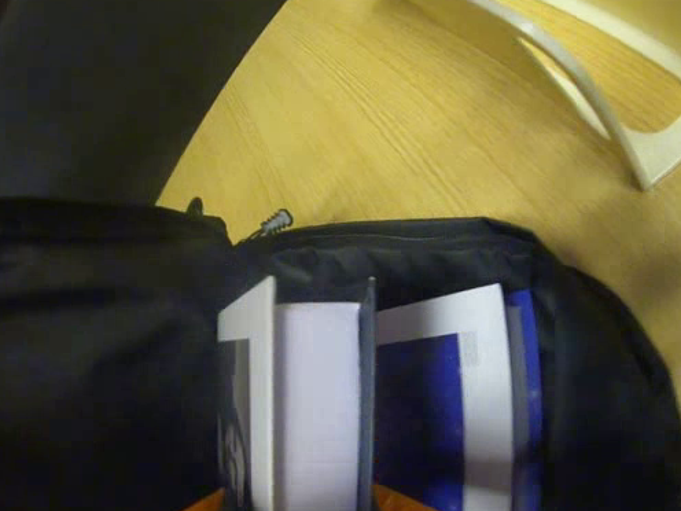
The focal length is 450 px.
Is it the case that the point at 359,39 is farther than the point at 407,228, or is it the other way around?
the point at 359,39

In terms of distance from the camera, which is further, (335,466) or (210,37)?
(210,37)

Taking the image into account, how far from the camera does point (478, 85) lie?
276 millimetres

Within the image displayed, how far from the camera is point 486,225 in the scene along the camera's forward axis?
230 mm

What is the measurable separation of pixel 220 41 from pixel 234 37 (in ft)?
0.063

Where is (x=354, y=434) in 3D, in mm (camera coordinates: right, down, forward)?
(5, 53, 107)

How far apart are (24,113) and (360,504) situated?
0.573 meters

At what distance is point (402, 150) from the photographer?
1.063 ft

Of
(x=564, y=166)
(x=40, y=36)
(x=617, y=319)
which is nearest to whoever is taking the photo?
(x=617, y=319)

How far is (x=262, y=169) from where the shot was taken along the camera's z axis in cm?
46.7

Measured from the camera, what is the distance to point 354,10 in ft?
1.257

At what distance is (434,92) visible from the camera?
1.002 feet

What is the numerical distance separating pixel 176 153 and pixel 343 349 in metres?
0.607

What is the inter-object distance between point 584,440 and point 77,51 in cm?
58.7

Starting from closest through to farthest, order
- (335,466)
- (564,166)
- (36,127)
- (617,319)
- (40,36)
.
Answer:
(335,466) → (617,319) → (564,166) → (40,36) → (36,127)

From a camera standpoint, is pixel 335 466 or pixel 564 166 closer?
pixel 335 466

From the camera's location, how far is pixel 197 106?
566 millimetres

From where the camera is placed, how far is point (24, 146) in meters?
0.454

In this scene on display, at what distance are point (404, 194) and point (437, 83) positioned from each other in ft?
0.331

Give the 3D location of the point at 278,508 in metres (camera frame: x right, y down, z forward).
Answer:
(-0.014, 0.073, 0.094)

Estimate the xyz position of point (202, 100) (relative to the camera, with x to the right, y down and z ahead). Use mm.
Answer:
(-181, -250, 561)

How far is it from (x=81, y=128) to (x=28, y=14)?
0.681ft

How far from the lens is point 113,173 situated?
1.933 feet
